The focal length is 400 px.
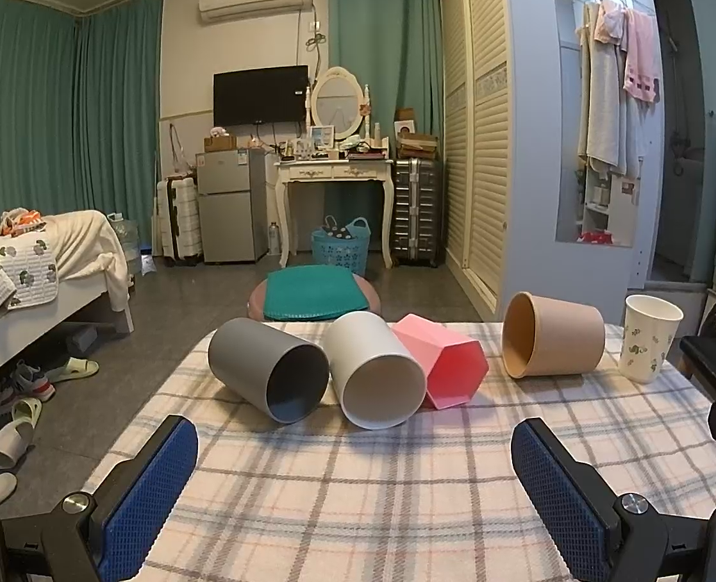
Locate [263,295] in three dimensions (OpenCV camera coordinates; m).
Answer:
(-0.182, 0.007, 0.750)

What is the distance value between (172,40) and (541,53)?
286.4cm

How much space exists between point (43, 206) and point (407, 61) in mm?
3136

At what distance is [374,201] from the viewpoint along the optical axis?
269.7cm

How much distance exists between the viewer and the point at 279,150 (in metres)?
2.706

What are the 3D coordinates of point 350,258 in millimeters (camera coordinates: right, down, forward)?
(-42, -175, 2132)

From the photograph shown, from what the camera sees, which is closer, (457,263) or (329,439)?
(329,439)

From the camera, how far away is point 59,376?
119.6 centimetres

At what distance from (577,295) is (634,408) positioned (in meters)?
1.294

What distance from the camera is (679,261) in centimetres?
206.7

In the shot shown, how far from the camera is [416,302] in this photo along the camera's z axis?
2035 millimetres

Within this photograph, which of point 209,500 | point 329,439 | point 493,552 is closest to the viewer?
point 493,552

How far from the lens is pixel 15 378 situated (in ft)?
3.324

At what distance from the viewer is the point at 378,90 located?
8.510ft

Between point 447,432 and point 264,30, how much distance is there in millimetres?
3149

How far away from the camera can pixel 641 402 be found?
311 mm

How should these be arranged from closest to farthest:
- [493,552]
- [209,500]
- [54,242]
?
[493,552] < [209,500] < [54,242]

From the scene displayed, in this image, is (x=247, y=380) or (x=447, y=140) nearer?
(x=247, y=380)

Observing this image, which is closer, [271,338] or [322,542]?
[322,542]

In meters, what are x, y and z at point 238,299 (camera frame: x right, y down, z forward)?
(-0.654, 0.044, 2.087)

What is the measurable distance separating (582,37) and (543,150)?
0.552 meters

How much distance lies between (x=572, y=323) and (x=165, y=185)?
111.94 inches

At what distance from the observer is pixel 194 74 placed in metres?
2.622
